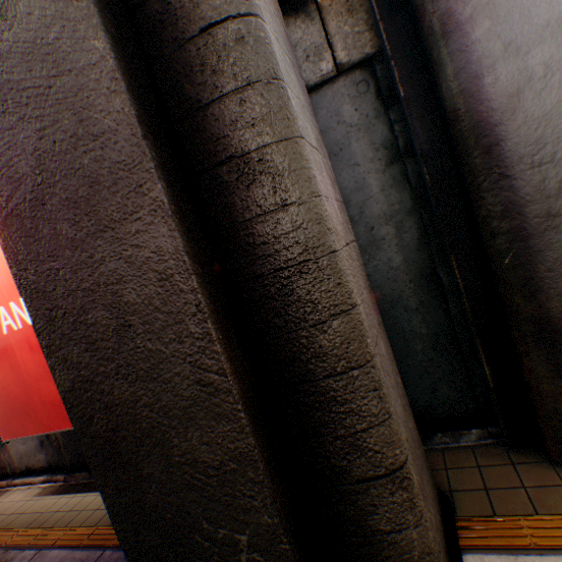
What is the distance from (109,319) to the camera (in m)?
2.26

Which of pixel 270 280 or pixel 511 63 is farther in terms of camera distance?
pixel 511 63

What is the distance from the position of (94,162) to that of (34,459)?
27.6 ft

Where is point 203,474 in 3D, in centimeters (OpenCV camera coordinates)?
(-53, 132, 223)

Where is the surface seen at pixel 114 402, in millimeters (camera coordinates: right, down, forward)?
(-1208, 886, 2385)

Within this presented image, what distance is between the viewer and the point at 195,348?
6.77 ft

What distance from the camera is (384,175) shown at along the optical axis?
159 inches

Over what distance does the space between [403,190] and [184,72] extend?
2.83 meters

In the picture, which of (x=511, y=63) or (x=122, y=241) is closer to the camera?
(x=122, y=241)

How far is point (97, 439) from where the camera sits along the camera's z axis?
2517 millimetres

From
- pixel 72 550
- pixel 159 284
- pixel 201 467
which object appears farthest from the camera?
pixel 72 550

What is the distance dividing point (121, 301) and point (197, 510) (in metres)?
1.56

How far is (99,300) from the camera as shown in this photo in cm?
226

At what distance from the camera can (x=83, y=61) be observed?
1963 millimetres

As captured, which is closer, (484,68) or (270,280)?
(270,280)

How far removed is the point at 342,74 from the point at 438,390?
13.8ft

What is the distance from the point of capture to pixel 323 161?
2.78 m

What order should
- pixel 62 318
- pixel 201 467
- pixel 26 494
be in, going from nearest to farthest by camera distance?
pixel 201 467 < pixel 62 318 < pixel 26 494

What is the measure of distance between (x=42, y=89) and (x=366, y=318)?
266 cm

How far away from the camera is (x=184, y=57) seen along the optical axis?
2.15 metres

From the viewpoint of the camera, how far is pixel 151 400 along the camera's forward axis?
2.27 metres

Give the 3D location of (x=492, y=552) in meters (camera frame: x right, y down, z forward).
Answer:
(1.81, 2.33, 2.77)

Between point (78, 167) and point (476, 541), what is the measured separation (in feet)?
14.4
